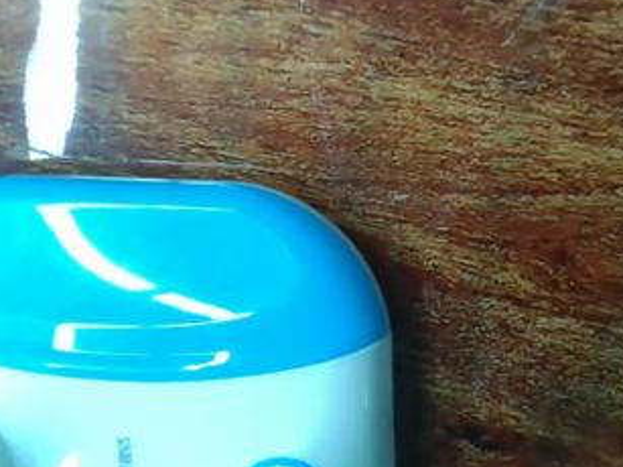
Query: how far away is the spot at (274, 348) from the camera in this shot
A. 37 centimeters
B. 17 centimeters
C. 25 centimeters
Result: C.
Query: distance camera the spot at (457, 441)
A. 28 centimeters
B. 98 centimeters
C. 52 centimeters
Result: A.
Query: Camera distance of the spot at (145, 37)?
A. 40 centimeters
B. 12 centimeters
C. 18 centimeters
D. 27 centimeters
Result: D.
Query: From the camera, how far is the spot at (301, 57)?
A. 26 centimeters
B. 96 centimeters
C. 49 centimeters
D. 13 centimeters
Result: A.
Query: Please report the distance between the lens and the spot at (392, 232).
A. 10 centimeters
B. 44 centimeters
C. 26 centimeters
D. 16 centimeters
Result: C.
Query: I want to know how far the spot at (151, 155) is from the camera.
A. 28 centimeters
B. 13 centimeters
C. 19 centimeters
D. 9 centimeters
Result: A.
